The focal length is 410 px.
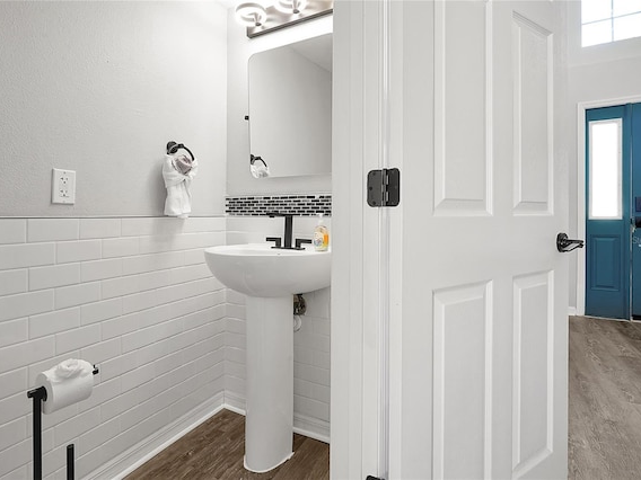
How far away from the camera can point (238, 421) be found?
2019 millimetres

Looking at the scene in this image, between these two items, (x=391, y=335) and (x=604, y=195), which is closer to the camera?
(x=391, y=335)

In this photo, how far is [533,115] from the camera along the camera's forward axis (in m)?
1.26

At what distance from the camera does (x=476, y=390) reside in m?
1.09

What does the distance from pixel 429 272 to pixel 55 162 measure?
1.26 meters

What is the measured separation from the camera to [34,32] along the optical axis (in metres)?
1.29

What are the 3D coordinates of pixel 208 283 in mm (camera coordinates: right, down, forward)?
(-570, 220, 2054)

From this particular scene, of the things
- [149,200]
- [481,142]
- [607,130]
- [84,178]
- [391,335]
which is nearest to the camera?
[391,335]

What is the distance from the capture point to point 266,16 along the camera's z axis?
6.60ft

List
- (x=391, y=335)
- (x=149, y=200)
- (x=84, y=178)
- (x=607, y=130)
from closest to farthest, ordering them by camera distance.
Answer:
(x=391, y=335), (x=84, y=178), (x=149, y=200), (x=607, y=130)

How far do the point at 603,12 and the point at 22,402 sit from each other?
17.8ft

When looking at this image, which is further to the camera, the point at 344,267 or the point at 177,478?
the point at 177,478

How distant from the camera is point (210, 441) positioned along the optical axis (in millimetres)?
1843

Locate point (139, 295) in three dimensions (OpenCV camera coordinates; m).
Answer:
(-0.75, 0.23, 1.67)

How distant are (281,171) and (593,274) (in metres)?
3.61

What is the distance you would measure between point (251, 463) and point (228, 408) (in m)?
0.54

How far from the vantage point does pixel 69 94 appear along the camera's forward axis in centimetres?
139

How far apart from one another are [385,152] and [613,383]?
2.50 meters

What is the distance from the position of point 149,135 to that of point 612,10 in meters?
4.65

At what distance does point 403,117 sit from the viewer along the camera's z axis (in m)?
0.91

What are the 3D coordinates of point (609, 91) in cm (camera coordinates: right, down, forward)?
(276, -142, 395)

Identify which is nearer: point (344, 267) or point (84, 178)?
point (344, 267)

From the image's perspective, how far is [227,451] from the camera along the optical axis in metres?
1.77
